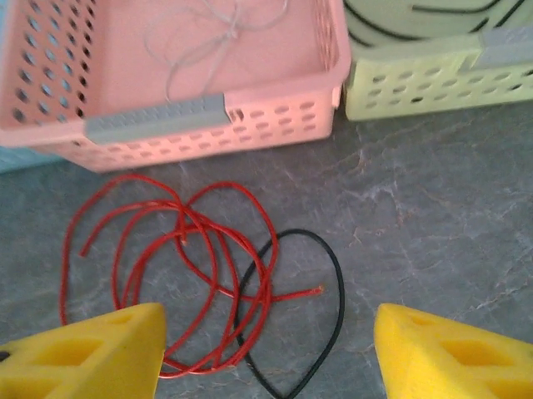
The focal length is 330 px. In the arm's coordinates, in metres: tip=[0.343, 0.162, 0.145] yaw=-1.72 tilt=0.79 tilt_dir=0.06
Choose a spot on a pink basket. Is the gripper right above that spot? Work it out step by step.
Pink basket: at (208, 125)
Where the gripper would land: (310, 309)
Error right in the picture ≈ -0.044 m
Error up in the picture ≈ 0.095 m
Picture right, in the arm's axes = (cos(yaw), sin(yaw)) = (cos(-1.72), sin(-1.72)) = (-0.149, -0.989)
Picture up, in the arm's axes = (-sin(yaw), cos(yaw)) = (0.989, -0.149)
Move = error right × picture right + error up × picture up = -0.044 × (-0.149, -0.989) + 0.095 × (0.989, -0.149) = (0.101, 0.029) m
New position = tip + move = (0.343, 0.162) + (0.101, 0.029) = (0.444, 0.191) m
Length of the move = √(0.101² + 0.029²) = 0.105 m
Lined up (within 0.02 m)? 0.105 ≥ 0.02, so no
